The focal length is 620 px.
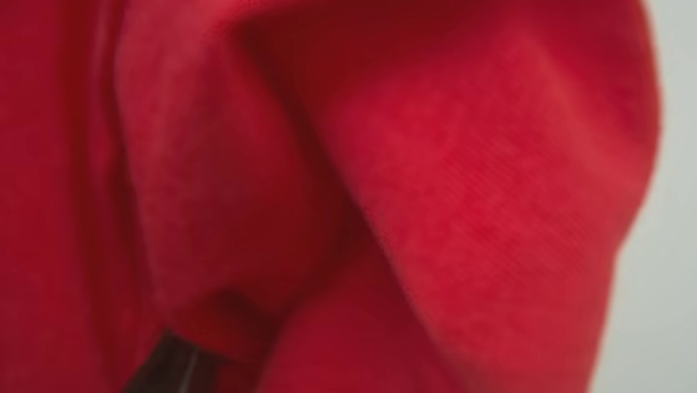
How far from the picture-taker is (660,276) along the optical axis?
538 millimetres

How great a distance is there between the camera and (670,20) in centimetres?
49.8

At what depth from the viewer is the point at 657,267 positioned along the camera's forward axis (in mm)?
537

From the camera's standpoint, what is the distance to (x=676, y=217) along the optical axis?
52.1 centimetres

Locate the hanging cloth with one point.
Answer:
[261,182]
